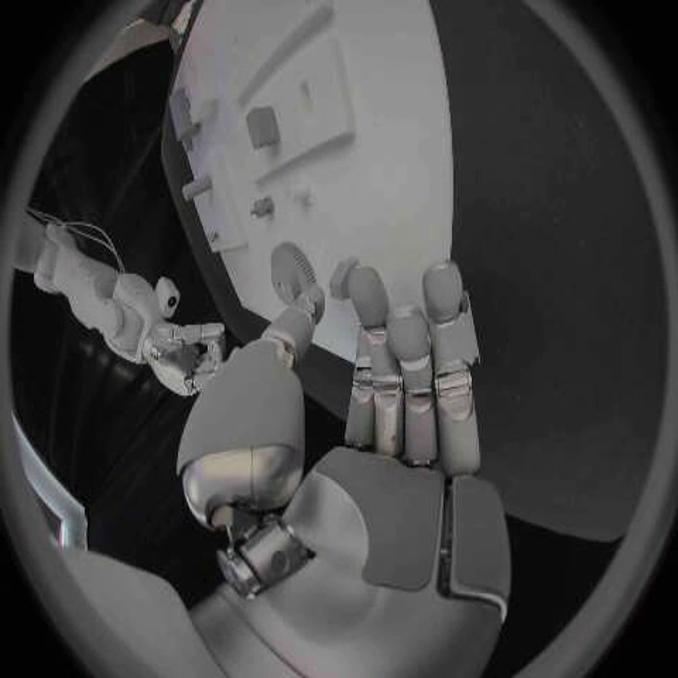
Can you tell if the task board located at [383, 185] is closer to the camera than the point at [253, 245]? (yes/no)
yes
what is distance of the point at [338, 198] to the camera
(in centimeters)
11.6 cm
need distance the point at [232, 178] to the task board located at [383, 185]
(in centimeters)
17.0 cm
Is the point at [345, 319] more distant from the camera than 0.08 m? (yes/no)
yes
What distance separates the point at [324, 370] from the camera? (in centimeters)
28.1 cm
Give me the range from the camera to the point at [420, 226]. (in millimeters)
96 mm
